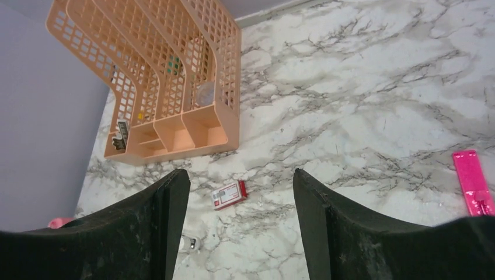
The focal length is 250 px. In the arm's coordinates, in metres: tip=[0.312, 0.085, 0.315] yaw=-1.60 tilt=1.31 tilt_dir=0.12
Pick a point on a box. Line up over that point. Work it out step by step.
Box: pixel (229, 195)
Going straight down, the gripper lands at: (340, 220)
Gap right in the image ≈ -0.194 m
Gap up in the image ≈ 0.055 m
Image right, in the arm's axes = (cos(yaw), sin(yaw)) = (cos(-1.60), sin(-1.60)) = (-0.029, -1.000)
Image up, in the arm's axes = (-sin(yaw), cos(yaw)) = (1.000, -0.029)
Move = gap right × image right + gap up × image up = -0.194 × (-0.029, -1.000) + 0.055 × (1.000, -0.029) = (0.061, 0.192) m
New position = tip + move = (0.312, 0.085) + (0.061, 0.192) = (0.373, 0.277) m
Length of the move = √(0.061² + 0.192²) = 0.201 m
Lined up already (within 0.02 m)? 0.201 ≥ 0.02, so no
